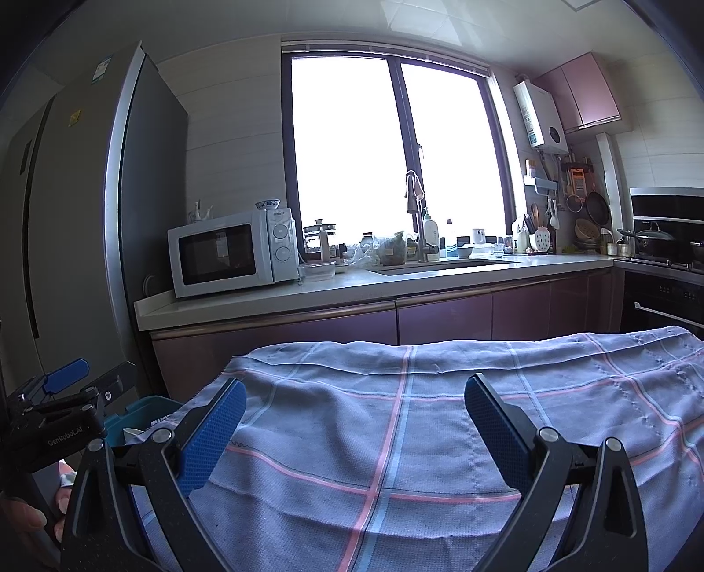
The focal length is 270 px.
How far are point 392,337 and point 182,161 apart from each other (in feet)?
4.013

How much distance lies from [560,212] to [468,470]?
6.466 feet

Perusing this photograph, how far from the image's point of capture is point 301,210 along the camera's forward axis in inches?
50.97

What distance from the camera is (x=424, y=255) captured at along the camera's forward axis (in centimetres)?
123.6

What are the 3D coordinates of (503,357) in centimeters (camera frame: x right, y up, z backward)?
(22.0, -7.7, -35.1)

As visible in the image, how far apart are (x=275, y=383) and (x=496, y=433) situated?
12.33 inches

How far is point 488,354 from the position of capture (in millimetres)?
367

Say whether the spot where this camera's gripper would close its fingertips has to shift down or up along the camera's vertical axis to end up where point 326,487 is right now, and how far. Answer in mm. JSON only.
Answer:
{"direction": "down", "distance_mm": 114}

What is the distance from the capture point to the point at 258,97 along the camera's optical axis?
1013 millimetres

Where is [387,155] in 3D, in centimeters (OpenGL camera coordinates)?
(18.6, 82.1, -132.3)

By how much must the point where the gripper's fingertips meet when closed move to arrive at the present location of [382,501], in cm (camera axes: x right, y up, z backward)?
(2.1, -11.5, -3.8)

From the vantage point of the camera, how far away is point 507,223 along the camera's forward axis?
1551mm

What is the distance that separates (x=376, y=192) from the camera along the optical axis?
1346 mm

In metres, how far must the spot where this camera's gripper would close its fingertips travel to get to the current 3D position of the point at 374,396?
0.211

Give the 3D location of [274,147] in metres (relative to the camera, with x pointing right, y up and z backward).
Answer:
(-0.380, 0.751, -1.091)

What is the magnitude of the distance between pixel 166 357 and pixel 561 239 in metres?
2.220

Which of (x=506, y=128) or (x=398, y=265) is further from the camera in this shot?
(x=506, y=128)

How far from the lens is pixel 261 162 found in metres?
1.091

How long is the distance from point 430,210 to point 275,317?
112.6 centimetres

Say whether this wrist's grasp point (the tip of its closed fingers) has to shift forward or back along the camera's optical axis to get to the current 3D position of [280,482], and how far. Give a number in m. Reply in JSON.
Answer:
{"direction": "forward", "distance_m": 0.061}

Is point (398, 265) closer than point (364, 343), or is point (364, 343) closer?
point (364, 343)

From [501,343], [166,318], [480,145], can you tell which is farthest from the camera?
[480,145]

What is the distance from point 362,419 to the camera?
273mm

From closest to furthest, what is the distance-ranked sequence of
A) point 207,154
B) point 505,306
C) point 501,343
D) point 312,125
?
point 501,343 < point 505,306 < point 207,154 < point 312,125

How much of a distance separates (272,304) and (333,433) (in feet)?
1.546

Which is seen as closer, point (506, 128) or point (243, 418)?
point (243, 418)

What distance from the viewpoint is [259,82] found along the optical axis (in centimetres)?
99.2
